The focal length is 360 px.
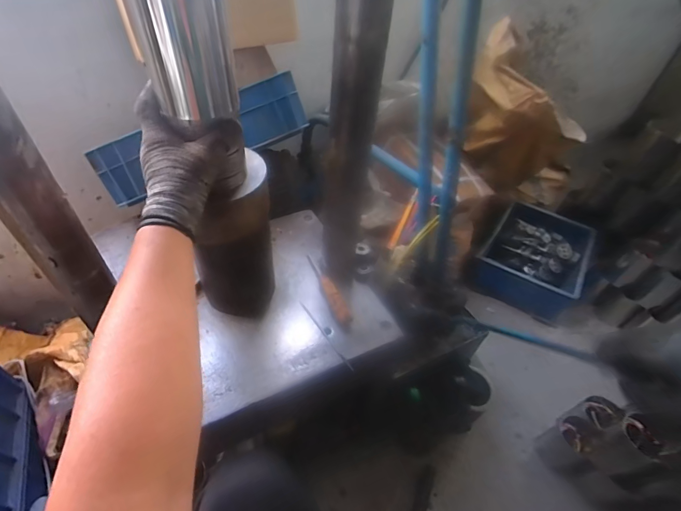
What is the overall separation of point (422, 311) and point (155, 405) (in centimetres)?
62.0

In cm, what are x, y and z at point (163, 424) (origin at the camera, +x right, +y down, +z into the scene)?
(-12.0, 11.3, 22.8)

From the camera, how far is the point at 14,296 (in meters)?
0.986

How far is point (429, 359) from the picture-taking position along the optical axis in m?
0.792

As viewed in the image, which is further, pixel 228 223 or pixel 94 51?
pixel 94 51

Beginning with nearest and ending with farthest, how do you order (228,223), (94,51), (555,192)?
(228,223) → (94,51) → (555,192)

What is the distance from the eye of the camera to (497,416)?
92.6cm

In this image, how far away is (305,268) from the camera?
71.3 centimetres

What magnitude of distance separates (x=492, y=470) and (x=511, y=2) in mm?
1392

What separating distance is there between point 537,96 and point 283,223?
74.1 cm

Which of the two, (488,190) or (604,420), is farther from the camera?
(488,190)

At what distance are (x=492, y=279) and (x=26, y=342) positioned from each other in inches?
54.49

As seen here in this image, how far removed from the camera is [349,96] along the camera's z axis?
1.536ft

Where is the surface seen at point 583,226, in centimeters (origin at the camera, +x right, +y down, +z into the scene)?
(87.1, -10.3, 137.5)

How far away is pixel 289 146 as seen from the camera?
3.211ft

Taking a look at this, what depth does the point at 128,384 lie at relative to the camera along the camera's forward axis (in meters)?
0.225

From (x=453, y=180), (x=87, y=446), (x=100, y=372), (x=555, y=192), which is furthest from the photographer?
(x=555, y=192)

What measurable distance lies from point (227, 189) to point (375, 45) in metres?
0.246

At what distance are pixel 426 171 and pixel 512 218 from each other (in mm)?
796

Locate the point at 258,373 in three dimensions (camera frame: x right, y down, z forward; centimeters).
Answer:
(-13.2, 18.7, 55.3)

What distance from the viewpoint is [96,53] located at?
0.770 metres

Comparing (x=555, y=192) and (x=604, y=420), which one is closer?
(x=604, y=420)

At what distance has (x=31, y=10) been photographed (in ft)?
2.177
